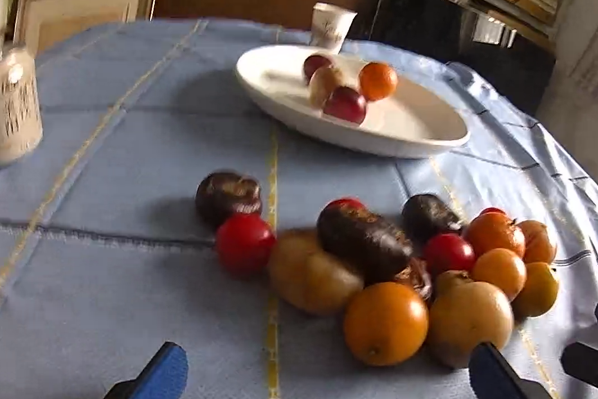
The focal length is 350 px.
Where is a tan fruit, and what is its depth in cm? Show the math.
Location: (311, 278)
Edge pixels: (276, 242), (343, 308)
Size in pixels = √((343 − 276)² + (308 − 242)²) = 94 px
Physical size ≈ 4.3 cm
Depth = focal length × physical size / size in pixels = 350 × 4.3 / 94 = 16.0 cm
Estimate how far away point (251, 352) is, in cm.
14.8
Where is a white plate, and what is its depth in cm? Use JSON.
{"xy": [412, 124], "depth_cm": 37.6}
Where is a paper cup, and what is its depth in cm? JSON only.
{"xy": [331, 22], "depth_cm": 48.7}
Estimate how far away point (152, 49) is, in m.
0.399
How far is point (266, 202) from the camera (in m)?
0.225
